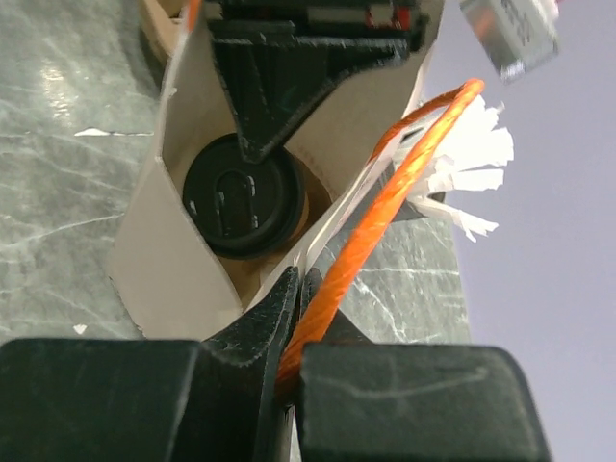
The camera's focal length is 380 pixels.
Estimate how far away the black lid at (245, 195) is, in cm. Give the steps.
Actual size ~ 7.9 cm
Endpoints: (214, 142), (276, 246)
Apparent size = sqrt((276 - 214)**2 + (246 - 142)**2) = 121 px
Distance = focal length * actual size / apparent size = 380 * 7.9 / 121 = 24.8 cm
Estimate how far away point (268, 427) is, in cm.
6.5
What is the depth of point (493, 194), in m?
0.678
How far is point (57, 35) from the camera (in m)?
0.342
